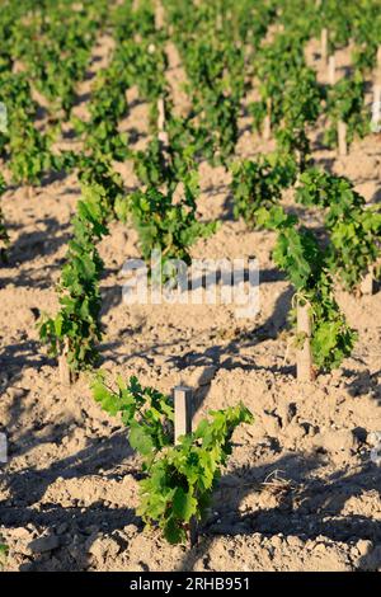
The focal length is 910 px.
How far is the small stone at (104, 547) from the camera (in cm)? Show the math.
Endpoints: (89, 547), (120, 547)
Physical size ≈ 26.2 cm
Apparent size = 120 - 89 = 31 px
Distance = focal length * physical size / apparent size = 910 * 26.2 / 31 = 769.1 cm
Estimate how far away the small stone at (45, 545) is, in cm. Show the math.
Endpoints: (27, 549), (59, 539)
Physical size ≈ 27.7 cm
Apparent size = sqrt((59 - 27)^2 + (549 - 539)^2) = 34 px
Distance = focal length * physical size / apparent size = 910 * 27.7 / 34 = 741.4 cm
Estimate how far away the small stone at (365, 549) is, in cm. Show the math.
Endpoints: (361, 539), (361, 556)
Physical size ≈ 14.6 cm
Apparent size = 556 - 539 = 17 px
Distance = focal length * physical size / apparent size = 910 * 14.6 / 17 = 781.5 cm
